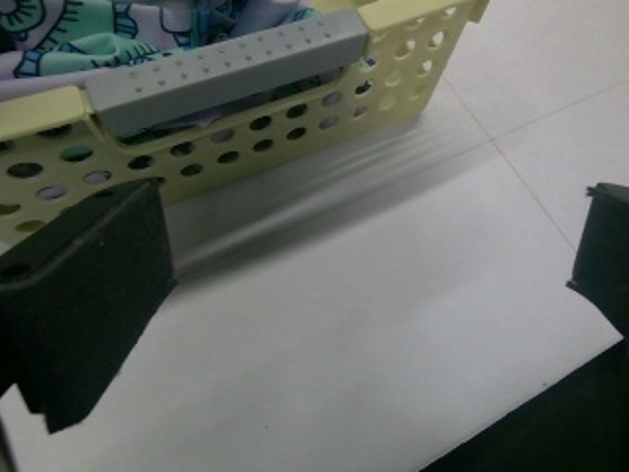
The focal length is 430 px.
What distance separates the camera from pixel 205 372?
0.165 meters

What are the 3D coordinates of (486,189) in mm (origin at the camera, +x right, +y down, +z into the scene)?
(82, -22, 197)

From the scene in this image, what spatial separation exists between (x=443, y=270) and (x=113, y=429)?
0.141m

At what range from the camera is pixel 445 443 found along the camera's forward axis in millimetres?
154

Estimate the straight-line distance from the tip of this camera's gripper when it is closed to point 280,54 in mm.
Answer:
52

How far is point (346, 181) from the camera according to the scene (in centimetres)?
19.7

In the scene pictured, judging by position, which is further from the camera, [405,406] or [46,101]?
[405,406]

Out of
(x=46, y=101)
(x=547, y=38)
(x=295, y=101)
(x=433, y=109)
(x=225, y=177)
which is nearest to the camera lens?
(x=46, y=101)

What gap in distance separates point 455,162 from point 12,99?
6.69 inches

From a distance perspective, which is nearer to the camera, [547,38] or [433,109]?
[433,109]

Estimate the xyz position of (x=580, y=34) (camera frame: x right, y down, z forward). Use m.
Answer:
(0.158, -0.119, 0.240)

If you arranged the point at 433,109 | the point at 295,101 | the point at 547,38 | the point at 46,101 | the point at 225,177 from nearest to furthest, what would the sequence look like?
the point at 46,101 → the point at 295,101 → the point at 225,177 → the point at 433,109 → the point at 547,38

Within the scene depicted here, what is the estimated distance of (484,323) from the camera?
0.565 feet

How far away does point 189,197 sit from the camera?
0.194 meters

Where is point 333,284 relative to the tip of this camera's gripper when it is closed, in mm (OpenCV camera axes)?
(-4, 25, 71)

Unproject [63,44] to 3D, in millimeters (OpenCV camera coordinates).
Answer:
(-68, -52, 120)

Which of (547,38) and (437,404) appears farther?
(547,38)

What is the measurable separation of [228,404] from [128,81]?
114 mm

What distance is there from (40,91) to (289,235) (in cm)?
10.2

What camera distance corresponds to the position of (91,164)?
0.145 m

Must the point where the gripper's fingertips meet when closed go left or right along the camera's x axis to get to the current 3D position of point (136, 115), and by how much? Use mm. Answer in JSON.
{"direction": "left", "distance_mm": 59}

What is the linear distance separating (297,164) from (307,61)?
7.7 cm

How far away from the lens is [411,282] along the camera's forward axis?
0.179m

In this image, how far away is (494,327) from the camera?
17.2 centimetres

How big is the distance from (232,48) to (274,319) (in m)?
0.101

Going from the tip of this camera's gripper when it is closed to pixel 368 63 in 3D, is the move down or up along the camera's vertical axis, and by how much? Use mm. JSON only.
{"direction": "up", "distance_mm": 61}

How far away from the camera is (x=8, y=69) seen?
0.360ft
